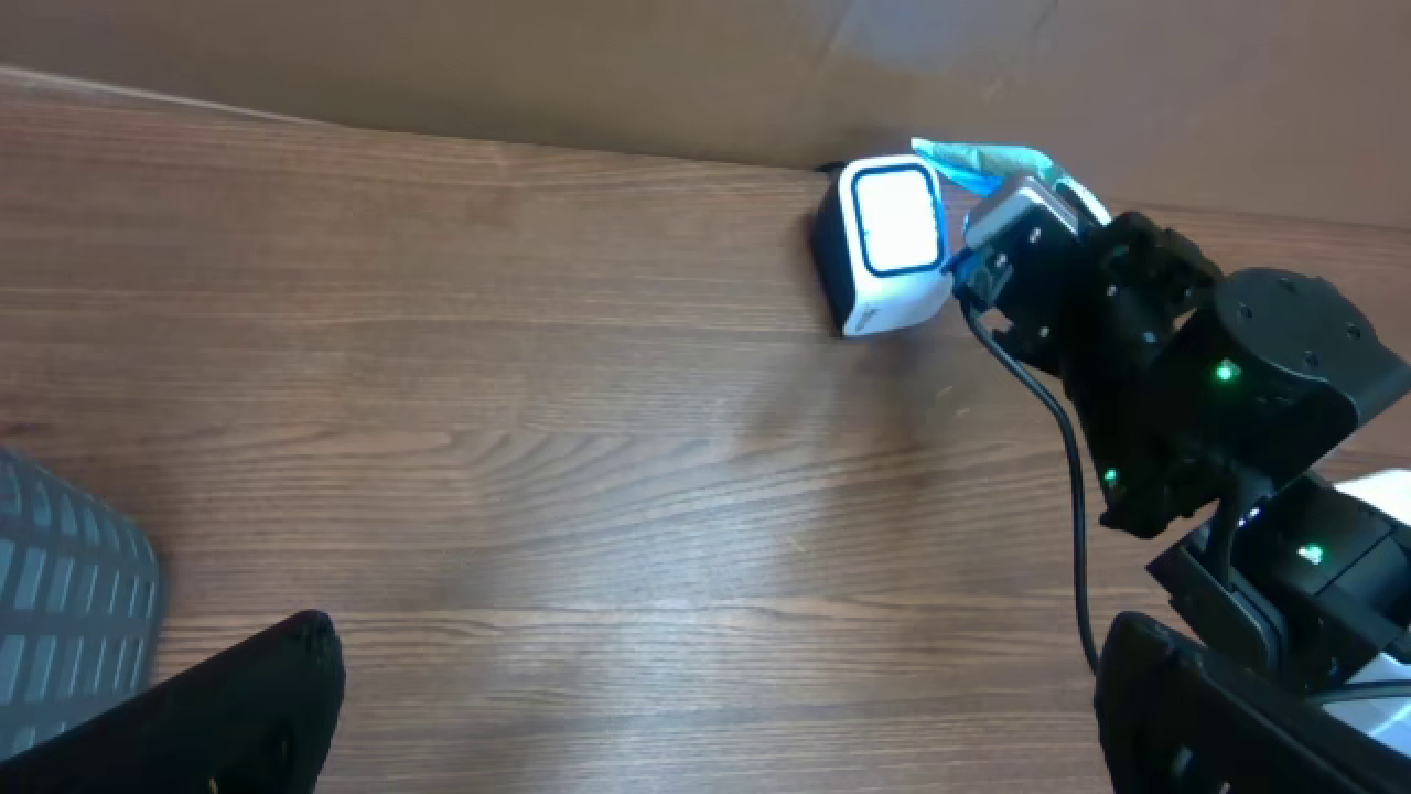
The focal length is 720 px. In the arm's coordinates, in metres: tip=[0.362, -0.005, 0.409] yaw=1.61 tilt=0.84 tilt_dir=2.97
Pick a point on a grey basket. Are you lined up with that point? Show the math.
Grey basket: at (80, 576)
Where the gripper would land if lowered vertically: (568, 664)
Offset right in the image: about -0.239 m
Offset up in the image: about 0.036 m
Image right, in the arm's axes = (cos(yaw), sin(yaw)) = (cos(1.61), sin(1.61)) = (-0.039, 0.999)
Image up, in the arm's axes = (-sin(yaw), cos(yaw)) = (-0.999, -0.039)
Move = offset right * image right + offset up * image up = -0.239 * (-0.039, 0.999) + 0.036 * (-0.999, -0.039) = (-0.027, -0.240) m
New position = tip + move = (0.362, -0.005) + (-0.027, -0.240) = (0.335, -0.245) m
Length of the move = sqrt((-0.027)^2 + (-0.240)^2) = 0.242 m
Lined up (within 0.02 m)? 0.242 >= 0.02, so no
